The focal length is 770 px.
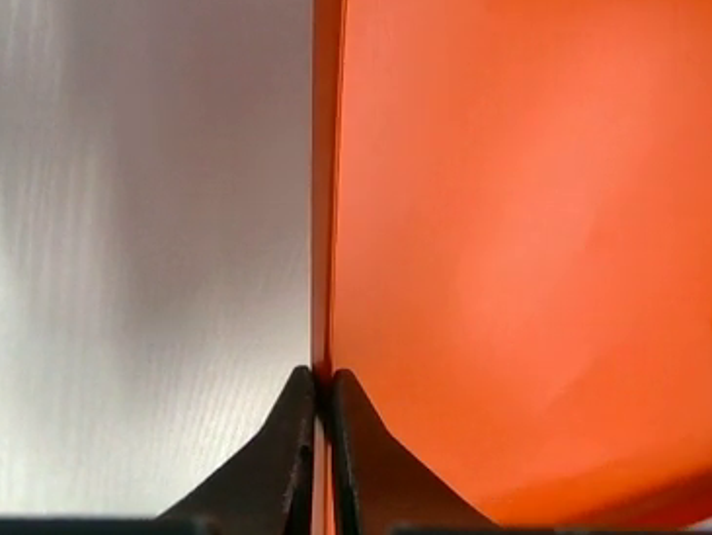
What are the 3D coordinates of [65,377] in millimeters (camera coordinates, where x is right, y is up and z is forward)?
(-76, -29, 198)

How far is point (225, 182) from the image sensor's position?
0.205m

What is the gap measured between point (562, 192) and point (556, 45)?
0.103 ft

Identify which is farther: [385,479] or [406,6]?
[406,6]

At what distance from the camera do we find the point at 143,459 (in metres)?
0.236

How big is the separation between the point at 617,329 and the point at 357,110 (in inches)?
3.71

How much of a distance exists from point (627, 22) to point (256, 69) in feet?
0.302

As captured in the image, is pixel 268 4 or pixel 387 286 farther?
pixel 268 4

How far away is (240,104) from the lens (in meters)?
0.196

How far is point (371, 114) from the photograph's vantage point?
0.130 m

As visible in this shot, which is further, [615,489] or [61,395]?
[615,489]

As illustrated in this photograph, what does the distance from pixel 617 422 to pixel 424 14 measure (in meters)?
0.129

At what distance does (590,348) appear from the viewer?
18.5cm

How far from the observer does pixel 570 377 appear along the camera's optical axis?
18.8 centimetres

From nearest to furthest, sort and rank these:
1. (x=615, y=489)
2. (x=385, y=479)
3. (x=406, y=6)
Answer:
1. (x=385, y=479)
2. (x=406, y=6)
3. (x=615, y=489)

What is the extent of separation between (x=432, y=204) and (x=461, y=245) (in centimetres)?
1.3

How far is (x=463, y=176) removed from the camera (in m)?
0.145

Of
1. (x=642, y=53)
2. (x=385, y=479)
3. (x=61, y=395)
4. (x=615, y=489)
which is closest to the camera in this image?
(x=385, y=479)

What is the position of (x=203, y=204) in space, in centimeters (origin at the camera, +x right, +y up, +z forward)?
(-4.1, 1.7, 20.3)

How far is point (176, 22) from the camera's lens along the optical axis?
6.79 inches

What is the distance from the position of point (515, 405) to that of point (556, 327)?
23 millimetres

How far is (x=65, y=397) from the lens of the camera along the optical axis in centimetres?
20.1

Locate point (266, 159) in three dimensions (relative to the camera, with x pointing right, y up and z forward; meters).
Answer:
(-0.025, 0.030, 0.212)
